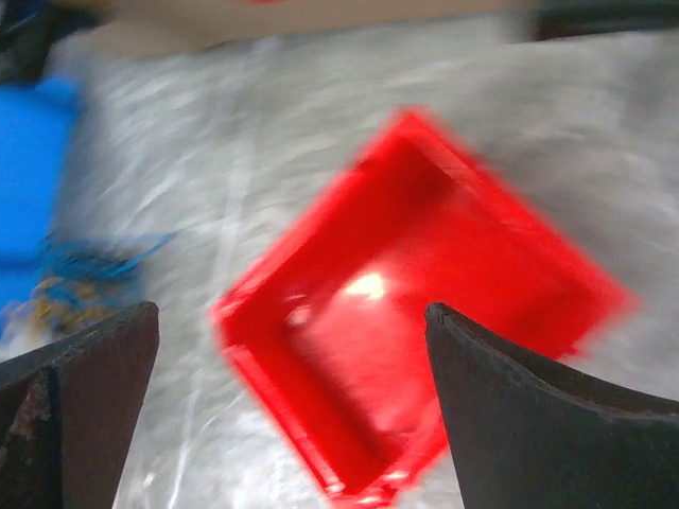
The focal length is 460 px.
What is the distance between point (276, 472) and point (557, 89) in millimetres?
287

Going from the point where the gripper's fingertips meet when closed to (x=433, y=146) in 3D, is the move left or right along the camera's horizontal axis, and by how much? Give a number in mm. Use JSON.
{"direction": "right", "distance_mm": 57}

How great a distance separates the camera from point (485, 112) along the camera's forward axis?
26.9 centimetres

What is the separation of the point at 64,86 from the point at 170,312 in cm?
22.0

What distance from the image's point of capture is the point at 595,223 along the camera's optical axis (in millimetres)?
249

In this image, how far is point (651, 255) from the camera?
24.0cm

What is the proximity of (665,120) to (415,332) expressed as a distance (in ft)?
0.551

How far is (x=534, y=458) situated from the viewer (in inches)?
3.11

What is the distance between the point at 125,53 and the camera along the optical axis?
333 mm

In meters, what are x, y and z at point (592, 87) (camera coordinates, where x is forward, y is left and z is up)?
(0.252, -0.134, 0.089)

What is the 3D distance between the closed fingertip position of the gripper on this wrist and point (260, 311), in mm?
113

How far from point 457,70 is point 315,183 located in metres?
0.109

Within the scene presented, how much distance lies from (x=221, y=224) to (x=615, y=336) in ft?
0.812

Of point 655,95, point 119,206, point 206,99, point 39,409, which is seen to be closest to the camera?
point 39,409

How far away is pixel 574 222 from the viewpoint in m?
0.252

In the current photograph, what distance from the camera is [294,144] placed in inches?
12.15

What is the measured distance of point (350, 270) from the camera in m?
0.288

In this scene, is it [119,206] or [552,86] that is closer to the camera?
[552,86]

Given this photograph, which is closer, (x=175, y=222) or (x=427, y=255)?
(x=427, y=255)

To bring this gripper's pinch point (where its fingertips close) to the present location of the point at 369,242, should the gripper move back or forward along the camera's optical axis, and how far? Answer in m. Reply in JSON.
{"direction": "forward", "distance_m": 0.130}

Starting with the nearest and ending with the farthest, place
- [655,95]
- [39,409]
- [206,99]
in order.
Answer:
[39,409]
[655,95]
[206,99]

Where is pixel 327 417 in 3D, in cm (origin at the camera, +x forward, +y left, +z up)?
(27.4, 0.8, -9.7)

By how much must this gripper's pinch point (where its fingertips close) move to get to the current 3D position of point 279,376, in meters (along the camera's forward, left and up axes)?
(0.120, 0.019, -0.054)

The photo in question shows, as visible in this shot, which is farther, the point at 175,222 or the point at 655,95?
the point at 175,222

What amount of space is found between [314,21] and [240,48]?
0.072m

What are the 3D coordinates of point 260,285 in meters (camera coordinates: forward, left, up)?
(0.231, 0.040, -0.016)

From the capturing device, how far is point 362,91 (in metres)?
0.295
